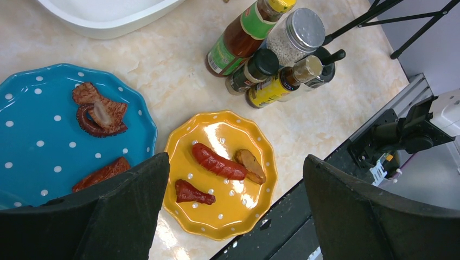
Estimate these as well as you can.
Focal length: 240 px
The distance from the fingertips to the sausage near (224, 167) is 20 cm.
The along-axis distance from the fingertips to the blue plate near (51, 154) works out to 8 cm.
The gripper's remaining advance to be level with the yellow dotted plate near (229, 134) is 17 cm.
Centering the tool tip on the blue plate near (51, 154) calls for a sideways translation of 22 cm to the left.
